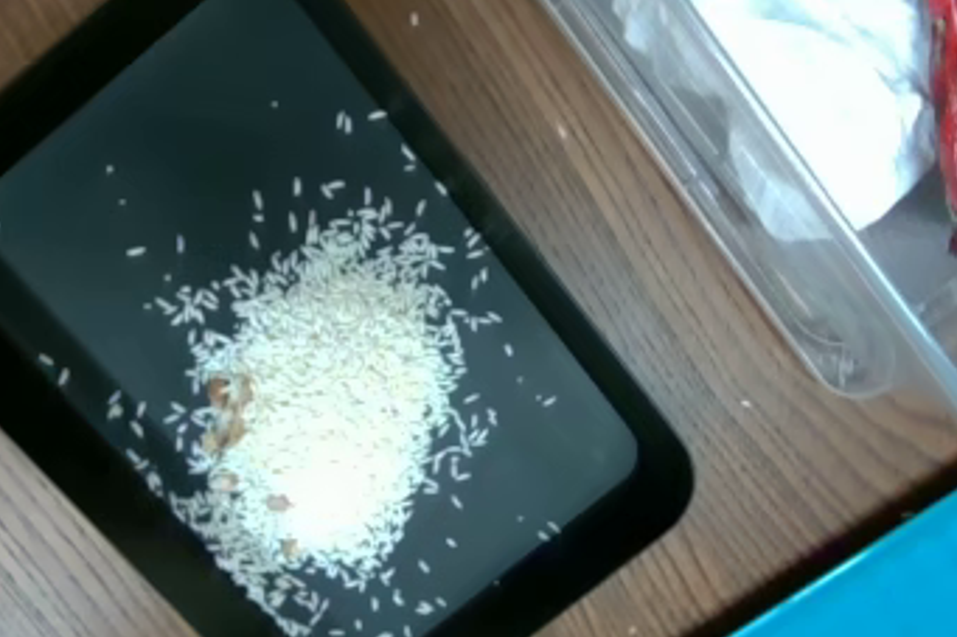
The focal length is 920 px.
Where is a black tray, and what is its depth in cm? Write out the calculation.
Location: (175, 110)
Endpoints: (40, 65), (526, 632)
Apparent size = √((526 − 40)² + (632 − 65)²) = 747 px
True size ≈ 29.4 cm
Depth = focal length × true size ÷ apparent size = 920 × 29.4 ÷ 747 = 36.2 cm
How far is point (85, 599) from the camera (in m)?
0.378
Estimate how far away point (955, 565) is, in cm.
40.5
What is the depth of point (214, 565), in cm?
37.9
